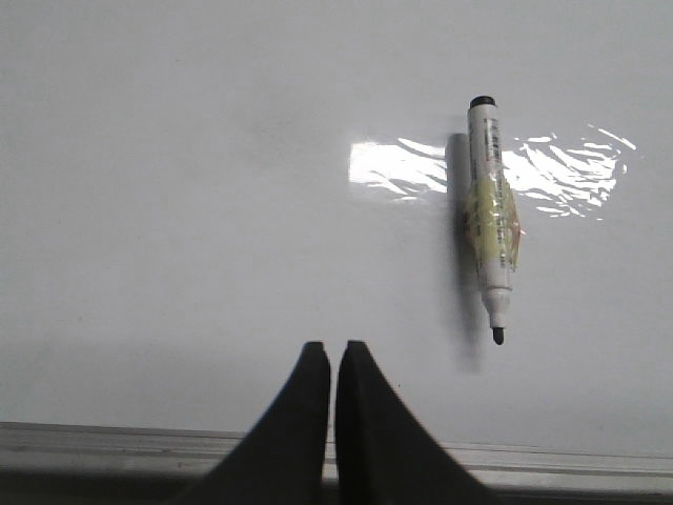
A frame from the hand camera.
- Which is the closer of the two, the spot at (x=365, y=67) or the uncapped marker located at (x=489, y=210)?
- the uncapped marker located at (x=489, y=210)
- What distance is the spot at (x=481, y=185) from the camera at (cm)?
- around 26.7 centimeters
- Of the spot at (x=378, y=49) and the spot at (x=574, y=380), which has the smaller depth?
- the spot at (x=574, y=380)
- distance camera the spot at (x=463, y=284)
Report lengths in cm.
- around 27.5 centimeters
